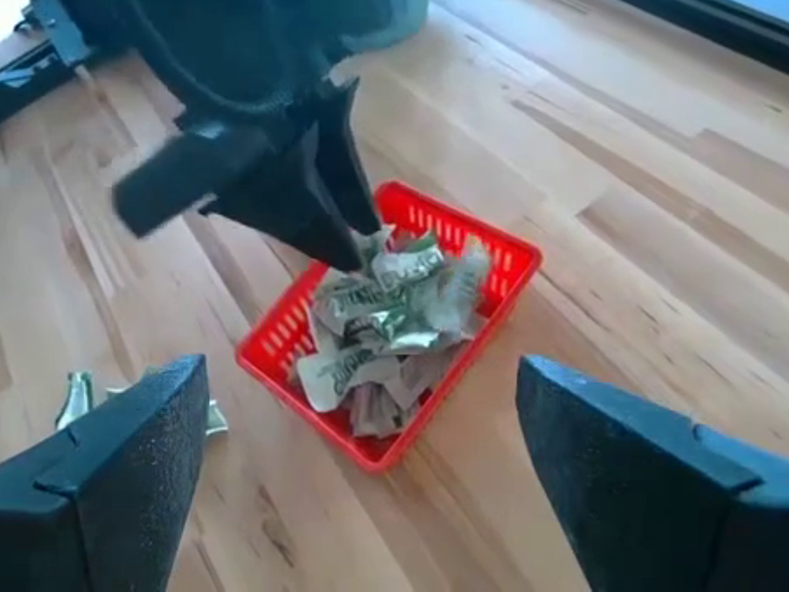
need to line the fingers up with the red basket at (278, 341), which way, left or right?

left

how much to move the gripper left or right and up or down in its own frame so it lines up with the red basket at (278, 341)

36 mm to the left; 105 mm down

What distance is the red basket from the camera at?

356 mm

